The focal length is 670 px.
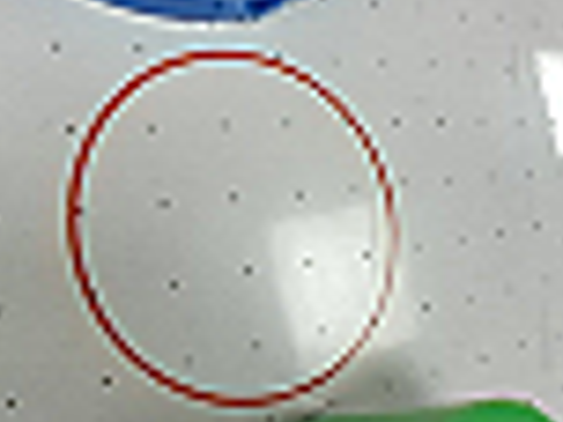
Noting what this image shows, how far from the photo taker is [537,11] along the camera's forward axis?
344mm

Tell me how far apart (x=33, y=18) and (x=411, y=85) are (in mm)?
154

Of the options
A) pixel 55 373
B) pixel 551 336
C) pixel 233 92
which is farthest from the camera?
pixel 551 336

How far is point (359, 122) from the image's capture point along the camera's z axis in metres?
0.28

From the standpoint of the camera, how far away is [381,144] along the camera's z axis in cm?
28.1

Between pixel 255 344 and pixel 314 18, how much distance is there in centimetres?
13.2

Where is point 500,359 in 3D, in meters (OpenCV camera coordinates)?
(0.100, 0.068, 0.296)

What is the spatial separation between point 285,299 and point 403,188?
7.6 centimetres

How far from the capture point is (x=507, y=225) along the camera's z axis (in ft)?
1.02

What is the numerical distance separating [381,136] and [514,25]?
11.3 centimetres

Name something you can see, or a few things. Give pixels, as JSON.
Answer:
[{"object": "red printed ring", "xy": [233, 225]}]

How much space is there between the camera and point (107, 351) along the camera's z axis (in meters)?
0.21

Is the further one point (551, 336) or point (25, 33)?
point (551, 336)

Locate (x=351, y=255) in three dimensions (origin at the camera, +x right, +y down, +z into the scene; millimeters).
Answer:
(28, 18, 263)

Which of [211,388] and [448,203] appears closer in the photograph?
[211,388]

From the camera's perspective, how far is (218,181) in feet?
0.79

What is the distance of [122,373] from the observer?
0.21m

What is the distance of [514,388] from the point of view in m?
0.30
